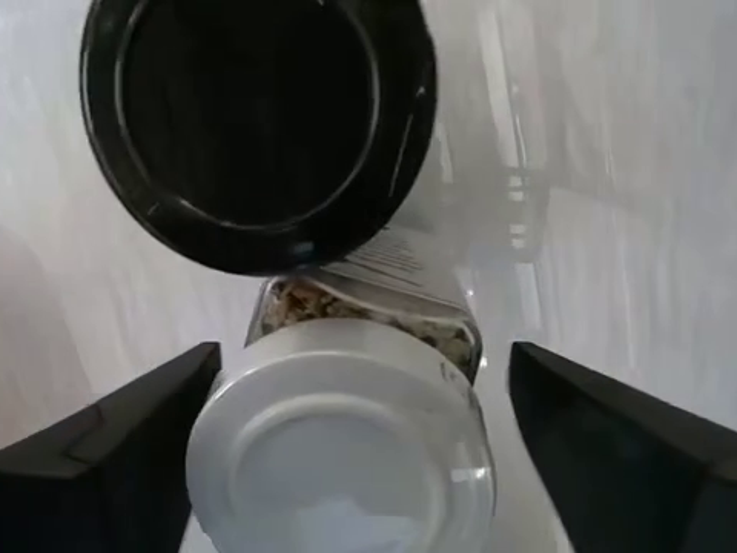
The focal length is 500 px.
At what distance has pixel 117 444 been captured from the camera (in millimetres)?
60

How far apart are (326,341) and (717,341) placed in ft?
0.552

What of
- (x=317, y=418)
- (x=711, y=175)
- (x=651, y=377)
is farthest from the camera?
(x=651, y=377)

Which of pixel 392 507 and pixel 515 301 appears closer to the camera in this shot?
pixel 392 507

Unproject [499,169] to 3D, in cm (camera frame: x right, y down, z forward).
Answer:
(4.2, -3.4, 16.5)

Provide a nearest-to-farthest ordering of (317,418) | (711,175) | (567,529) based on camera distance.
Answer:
(317,418), (567,529), (711,175)

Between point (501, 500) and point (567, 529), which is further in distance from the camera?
point (501, 500)

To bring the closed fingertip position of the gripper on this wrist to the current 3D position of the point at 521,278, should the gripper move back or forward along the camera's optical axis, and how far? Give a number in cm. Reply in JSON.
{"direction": "forward", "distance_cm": 6.6}

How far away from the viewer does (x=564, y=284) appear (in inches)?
6.93

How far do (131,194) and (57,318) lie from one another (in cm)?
15.5

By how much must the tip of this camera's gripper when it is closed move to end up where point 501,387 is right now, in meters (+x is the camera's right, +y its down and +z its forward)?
(0.048, 0.021, 0.078)

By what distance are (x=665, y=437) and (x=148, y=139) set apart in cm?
7.7

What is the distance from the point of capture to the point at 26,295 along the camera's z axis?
18.2cm

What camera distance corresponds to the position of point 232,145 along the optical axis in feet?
0.197

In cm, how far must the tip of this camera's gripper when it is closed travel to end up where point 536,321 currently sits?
9.2

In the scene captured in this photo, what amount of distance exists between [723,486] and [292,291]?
65mm

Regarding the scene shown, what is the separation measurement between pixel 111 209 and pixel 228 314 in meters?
0.056

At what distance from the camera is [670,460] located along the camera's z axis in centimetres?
6.6

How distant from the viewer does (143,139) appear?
6.0 cm

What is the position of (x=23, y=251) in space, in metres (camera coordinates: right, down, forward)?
(-0.130, -0.010, 0.176)

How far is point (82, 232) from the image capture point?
17.4 centimetres

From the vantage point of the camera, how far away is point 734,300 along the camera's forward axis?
6.96 inches

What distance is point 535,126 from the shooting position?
161 millimetres

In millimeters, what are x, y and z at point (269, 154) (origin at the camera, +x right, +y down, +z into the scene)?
(-12, -15, 60)

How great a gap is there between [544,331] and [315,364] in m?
0.133

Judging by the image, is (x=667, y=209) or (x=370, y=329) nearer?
(x=370, y=329)

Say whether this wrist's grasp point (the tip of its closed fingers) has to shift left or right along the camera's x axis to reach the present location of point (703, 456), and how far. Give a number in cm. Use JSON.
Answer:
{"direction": "right", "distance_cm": 4.0}
